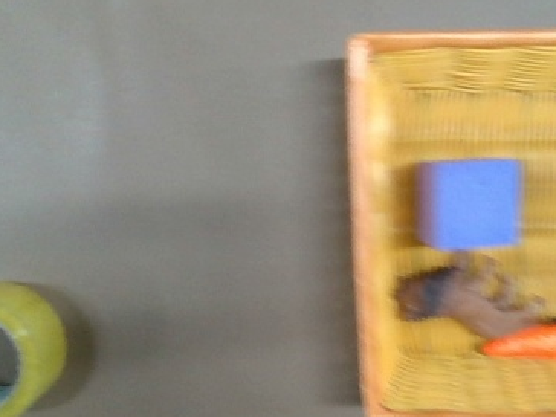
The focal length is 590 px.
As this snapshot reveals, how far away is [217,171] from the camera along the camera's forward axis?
48.2 cm

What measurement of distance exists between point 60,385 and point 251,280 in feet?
0.616

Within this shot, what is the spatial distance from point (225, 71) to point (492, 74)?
8.05 inches

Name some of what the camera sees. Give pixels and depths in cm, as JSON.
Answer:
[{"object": "small brown toy", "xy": [462, 300], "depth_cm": 44.9}]

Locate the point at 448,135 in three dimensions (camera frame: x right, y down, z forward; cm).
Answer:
(13.5, -5.8, 46.3)

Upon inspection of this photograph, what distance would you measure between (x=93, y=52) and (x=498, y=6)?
32.1cm

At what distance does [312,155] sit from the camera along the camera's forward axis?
1.562 ft

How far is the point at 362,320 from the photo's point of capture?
41.7 centimetres

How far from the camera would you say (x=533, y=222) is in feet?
1.539

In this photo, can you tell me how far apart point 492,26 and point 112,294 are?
375 mm

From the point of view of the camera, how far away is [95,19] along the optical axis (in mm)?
480

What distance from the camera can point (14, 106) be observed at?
0.489 meters

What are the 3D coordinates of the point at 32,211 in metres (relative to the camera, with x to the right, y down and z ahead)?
(-0.200, 0.003, 0.495)

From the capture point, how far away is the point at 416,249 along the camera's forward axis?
473mm

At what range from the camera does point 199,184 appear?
48.4cm

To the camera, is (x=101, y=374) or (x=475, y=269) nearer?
(x=475, y=269)
